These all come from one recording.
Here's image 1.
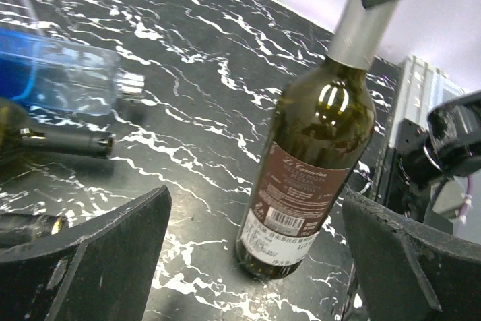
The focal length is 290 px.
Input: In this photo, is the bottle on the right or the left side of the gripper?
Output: right
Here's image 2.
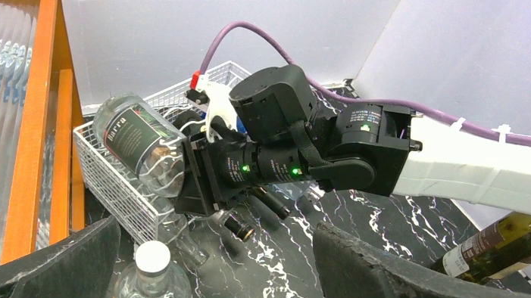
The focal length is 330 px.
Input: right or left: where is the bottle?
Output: left
